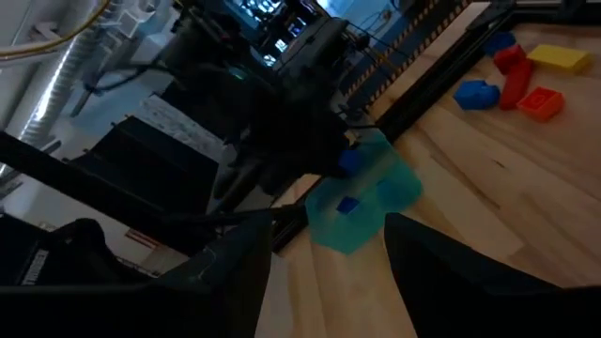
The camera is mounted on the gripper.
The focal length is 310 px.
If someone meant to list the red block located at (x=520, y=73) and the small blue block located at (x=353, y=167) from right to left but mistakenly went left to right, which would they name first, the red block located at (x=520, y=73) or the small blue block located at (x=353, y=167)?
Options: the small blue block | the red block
the small blue block
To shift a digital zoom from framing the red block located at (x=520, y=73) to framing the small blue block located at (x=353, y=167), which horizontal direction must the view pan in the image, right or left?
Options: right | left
left
